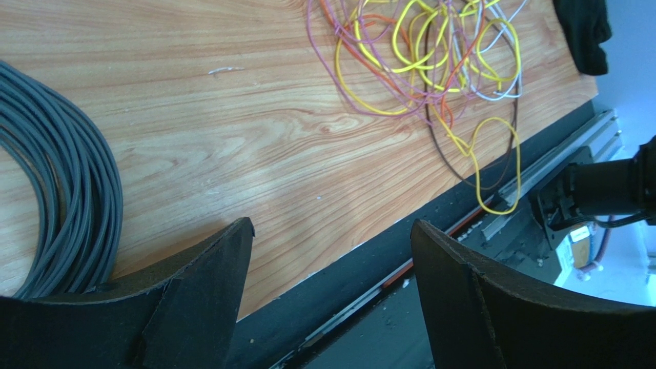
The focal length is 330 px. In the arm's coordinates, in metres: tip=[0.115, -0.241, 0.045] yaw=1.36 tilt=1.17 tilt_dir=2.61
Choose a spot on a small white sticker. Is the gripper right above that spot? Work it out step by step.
Small white sticker: at (579, 233)
Where the gripper would land: (289, 233)
Offset right in the image ≈ 0.414 m
Offset up in the image ≈ 0.014 m
Image right, in the arm's axes = (cos(yaw), sin(yaw)) = (cos(1.36), sin(1.36)) = (0.209, 0.978)
Image up, in the arm's axes = (-sin(yaw), cos(yaw)) = (-0.978, 0.209)
Move = offset right · image right + offset up · image up = 0.414 · (0.209, 0.978) + 0.014 · (-0.978, 0.209) = (0.073, 0.408) m
Target = tip + move = (0.115, -0.241) + (0.073, 0.408) = (0.188, 0.167) m
Length of the move = √(0.073² + 0.408²) = 0.414 m
Lined up (within 0.02 m)? 0.414 ≥ 0.02, so no
